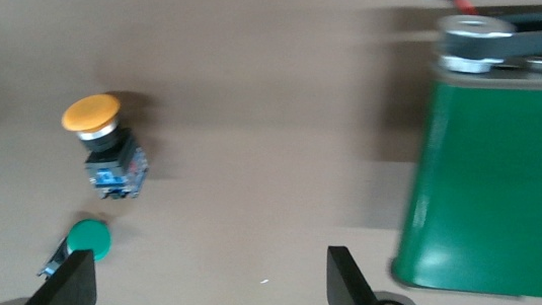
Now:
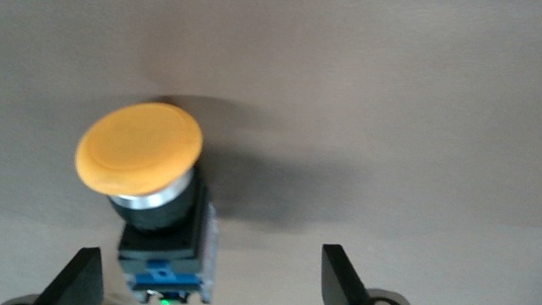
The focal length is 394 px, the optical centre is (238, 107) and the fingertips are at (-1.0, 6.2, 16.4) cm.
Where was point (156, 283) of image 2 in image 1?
[107, 183]
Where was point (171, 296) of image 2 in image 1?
[114, 191]
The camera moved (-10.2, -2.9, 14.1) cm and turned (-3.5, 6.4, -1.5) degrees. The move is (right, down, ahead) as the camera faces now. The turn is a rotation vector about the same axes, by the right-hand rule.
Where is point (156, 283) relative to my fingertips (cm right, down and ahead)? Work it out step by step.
Same point in image 1: (107, 183)
Lens distortion: small
Without the rotation = (107, 183) rotated by (3.5, -6.4, 1.5) degrees = (56, 157)
Parallax in y = 157 - 283 = -126 px
Pixels from centre = 157 - 107 = 50 px
Depth = (focal length * move down - pixels from centre * move ahead) / parallax = (394 * (-2.9) - 50 * 14.1) / (-126) = (-1142.6 - 705) / (-126) = -1847.6 / (-126) = 14.7 cm
Right of the camera = (x - centre x) * depth / focal length = (156 - 238) * 14.7 / 394 = -3.1 cm
Down from the camera = (y - centre y) * depth / focal length = (283 - 107) * 14.7 / 394 = 6.6 cm
From the fingertips = (right, down, depth) - fingertips = (-3.1, 6.6, 14.7) - (-1.0, 6.2, 16.4) = (-2.1, 0.4, -1.7) cm
Between the fingers? maybe
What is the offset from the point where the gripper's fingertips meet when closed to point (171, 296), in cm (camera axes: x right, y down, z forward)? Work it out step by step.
Same point in image 1: (114, 191)
Lens distortion: small
Without the rotation = (114, 191) rotated by (3.5, -6.4, 1.5) degrees = (63, 165)
Parallax in y = 165 - 296 = -131 px
Pixels from centre = 165 - 107 = 58 px
Depth = (focal length * move down - pixels from centre * move ahead) / parallax = (394 * (-2.9) - 58 * 14.1) / (-131) = (-1142.6 - 817.8) / (-131) = -1960.4 / (-131) = 15.0 cm
Right of the camera = (x - centre x) * depth / focal length = (171 - 238) * 15.0 / 394 = -2.6 cm
Down from the camera = (y - centre y) * depth / focal length = (296 - 107) * 15.0 / 394 = 7.2 cm
From the fingertips = (right, down, depth) - fingertips = (-2.6, 7.2, 15.0) - (-1.0, 6.2, 16.4) = (-1.6, 1.0, -1.4) cm
Between the fingers? yes
